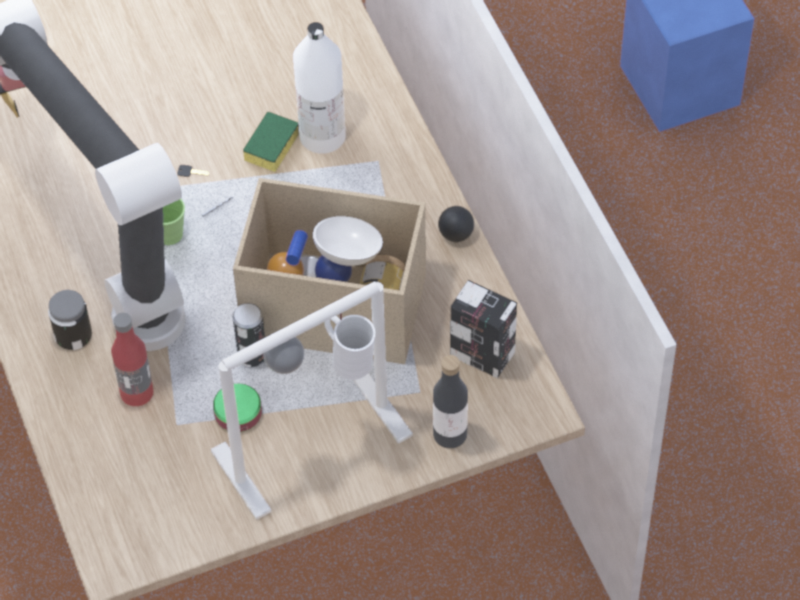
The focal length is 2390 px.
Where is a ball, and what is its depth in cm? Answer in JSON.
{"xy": [456, 223], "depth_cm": 435.1}
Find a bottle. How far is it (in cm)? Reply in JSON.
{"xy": [450, 406], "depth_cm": 404.0}
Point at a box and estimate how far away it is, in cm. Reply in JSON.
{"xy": [483, 328], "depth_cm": 412.8}
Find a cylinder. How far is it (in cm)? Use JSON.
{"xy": [296, 247], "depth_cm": 418.5}
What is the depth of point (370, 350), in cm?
390.6
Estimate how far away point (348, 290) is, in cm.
409.2
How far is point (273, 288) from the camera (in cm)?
413.3
